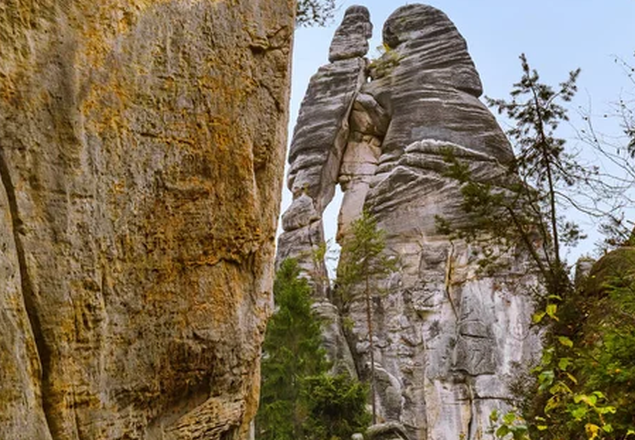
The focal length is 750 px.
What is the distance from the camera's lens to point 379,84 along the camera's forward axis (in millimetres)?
32917

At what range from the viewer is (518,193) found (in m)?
10.9

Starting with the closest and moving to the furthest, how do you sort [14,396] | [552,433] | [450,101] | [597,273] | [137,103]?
1. [14,396]
2. [137,103]
3. [552,433]
4. [597,273]
5. [450,101]

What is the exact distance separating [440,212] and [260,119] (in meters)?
23.7

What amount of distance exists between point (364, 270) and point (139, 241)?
23212 mm

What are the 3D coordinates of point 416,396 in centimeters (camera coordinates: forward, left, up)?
(2573, -341, -608)

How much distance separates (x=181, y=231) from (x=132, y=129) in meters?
0.56

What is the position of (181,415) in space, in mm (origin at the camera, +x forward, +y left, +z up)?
(3915, 703, -1012)

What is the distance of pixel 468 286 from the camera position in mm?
26421

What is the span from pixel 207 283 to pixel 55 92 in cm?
122

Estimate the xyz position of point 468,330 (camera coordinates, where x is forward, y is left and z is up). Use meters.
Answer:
(25.38, -5.14, -3.75)

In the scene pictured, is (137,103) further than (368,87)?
No

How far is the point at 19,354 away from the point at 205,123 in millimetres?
1538

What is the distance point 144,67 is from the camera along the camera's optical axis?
3.74 m

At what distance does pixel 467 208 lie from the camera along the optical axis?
11.3m

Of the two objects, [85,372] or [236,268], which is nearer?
[85,372]

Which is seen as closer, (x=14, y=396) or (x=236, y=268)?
(x=14, y=396)

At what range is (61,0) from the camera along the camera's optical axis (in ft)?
11.2

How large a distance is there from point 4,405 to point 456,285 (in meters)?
24.8

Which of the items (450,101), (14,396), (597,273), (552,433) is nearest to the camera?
(14,396)

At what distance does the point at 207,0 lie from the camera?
406cm

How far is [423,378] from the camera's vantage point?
1017 inches

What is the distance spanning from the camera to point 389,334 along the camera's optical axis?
2707 centimetres
